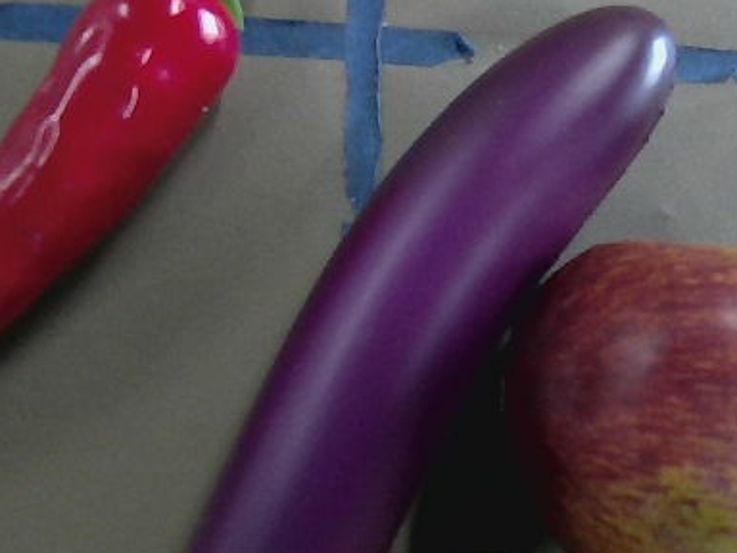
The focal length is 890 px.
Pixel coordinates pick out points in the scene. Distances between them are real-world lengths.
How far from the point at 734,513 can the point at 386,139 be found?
12.1 centimetres

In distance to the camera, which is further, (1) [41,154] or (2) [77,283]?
(2) [77,283]

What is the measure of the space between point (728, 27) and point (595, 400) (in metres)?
0.132

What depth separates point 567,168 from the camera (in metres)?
0.187

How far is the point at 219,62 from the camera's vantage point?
20.2 centimetres

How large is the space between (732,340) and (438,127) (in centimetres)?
7.8

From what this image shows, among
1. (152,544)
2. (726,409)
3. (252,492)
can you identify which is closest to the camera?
(726,409)

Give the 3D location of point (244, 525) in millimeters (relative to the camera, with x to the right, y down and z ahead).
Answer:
(-25, 50, 183)

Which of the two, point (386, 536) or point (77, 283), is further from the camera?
point (77, 283)

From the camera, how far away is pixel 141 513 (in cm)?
21.1

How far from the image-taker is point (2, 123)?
21.8cm

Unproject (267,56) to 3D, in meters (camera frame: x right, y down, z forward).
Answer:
(-0.025, -0.056, 0.225)

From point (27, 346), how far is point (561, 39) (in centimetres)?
14.2

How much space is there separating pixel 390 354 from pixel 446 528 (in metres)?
0.059

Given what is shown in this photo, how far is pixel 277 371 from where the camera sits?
0.633 ft

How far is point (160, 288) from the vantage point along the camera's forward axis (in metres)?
0.217

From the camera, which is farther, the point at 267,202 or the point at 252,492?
the point at 267,202

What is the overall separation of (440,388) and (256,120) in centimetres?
8.5

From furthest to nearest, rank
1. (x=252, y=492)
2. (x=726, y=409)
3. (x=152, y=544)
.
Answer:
(x=152, y=544)
(x=252, y=492)
(x=726, y=409)

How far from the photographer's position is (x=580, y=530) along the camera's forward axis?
17.0 cm

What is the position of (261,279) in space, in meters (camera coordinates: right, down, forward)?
(-0.026, 0.001, 0.219)

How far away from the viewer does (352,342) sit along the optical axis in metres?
0.183

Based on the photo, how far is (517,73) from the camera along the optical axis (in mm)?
192
